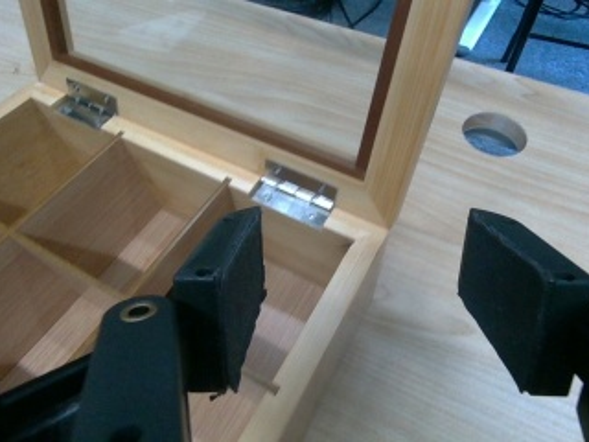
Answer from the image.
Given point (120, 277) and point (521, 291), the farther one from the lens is point (120, 277).
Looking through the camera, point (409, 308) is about 22.9 cm away.
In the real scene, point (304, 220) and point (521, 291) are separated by 11.6 cm, point to point.
